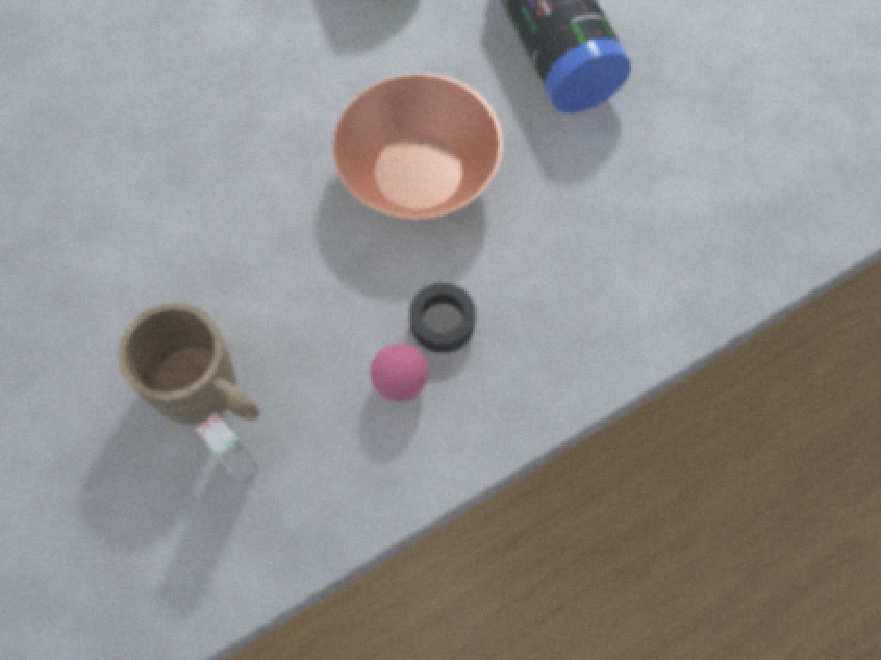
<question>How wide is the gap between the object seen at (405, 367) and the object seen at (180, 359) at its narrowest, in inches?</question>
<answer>3.3 inches.</answer>
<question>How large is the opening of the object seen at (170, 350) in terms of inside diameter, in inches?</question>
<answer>2.5 inches.</answer>
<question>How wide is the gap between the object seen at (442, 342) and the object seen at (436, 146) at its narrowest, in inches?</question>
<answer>2.0 inches.</answer>
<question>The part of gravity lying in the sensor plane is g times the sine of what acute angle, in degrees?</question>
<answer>23 degrees.</answer>
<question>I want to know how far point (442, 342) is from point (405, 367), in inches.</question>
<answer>1.8 inches.</answer>
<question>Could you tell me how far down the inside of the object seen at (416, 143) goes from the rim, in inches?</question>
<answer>1.5 inches.</answer>
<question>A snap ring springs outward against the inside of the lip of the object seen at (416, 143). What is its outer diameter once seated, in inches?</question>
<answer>5.1 inches.</answer>
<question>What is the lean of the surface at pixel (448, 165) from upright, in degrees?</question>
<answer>89 degrees.</answer>
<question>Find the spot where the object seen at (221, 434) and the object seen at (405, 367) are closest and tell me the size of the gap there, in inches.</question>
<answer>4.0 inches.</answer>
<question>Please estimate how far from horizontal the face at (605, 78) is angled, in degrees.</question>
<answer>90 degrees.</answer>
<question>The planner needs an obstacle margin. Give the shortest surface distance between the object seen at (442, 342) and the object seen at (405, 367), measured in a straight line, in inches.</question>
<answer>0.5 inches.</answer>
